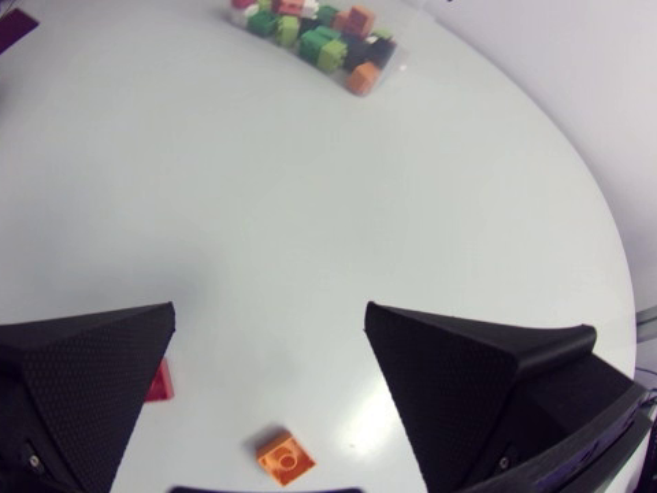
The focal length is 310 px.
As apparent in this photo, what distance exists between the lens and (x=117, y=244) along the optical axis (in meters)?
0.21

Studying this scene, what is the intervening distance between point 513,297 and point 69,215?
0.47 m

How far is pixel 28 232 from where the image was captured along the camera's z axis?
188 millimetres

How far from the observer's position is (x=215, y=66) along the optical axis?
305mm

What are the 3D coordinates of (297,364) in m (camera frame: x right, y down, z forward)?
(-0.021, 0.092, 0.228)

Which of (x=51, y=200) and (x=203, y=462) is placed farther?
(x=51, y=200)

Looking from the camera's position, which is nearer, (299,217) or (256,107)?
(299,217)

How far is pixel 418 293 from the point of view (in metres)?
0.28

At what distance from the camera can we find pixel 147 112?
262 mm

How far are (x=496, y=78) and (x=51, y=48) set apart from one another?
2.564ft

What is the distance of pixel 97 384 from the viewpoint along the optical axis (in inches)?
2.20

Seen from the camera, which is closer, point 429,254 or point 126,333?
point 126,333

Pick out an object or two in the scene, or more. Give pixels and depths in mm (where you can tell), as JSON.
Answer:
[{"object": "orange brick", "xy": [282, 456], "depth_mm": 186}, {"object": "red brick", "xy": [160, 381]}]

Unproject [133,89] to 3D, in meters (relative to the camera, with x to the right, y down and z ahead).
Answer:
(-0.213, -0.178, 0.267)

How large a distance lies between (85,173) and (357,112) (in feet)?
0.98

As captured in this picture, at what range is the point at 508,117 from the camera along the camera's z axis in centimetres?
43.5

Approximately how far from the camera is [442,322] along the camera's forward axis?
0.267 feet

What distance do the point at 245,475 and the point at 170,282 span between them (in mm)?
168
